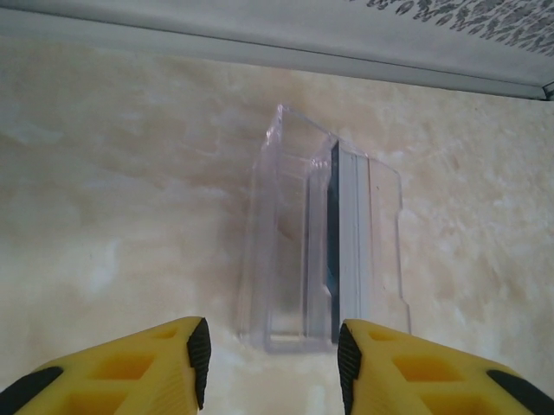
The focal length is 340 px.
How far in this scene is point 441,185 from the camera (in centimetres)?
31.1

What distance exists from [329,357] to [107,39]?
0.727 ft

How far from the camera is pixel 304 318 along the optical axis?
7.96 inches

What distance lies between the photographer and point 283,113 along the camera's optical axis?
0.233m

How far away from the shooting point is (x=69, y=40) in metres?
0.173

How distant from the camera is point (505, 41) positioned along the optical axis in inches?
14.76

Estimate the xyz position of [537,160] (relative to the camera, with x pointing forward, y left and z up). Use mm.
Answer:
(441, -350, 66)

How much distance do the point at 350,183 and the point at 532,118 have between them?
0.463m

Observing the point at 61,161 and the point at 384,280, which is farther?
the point at 384,280

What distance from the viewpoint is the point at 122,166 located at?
171mm

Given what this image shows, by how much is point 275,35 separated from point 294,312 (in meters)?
0.195

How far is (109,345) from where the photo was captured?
0.238 ft

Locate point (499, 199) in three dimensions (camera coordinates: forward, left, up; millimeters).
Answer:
(363, -246, 12)

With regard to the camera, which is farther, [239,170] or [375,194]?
[375,194]

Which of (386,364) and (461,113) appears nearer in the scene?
(386,364)

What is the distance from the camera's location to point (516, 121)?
43.8 centimetres

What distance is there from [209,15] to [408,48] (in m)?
0.206

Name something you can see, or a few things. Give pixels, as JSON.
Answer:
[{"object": "clear plastic case", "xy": [277, 251]}]
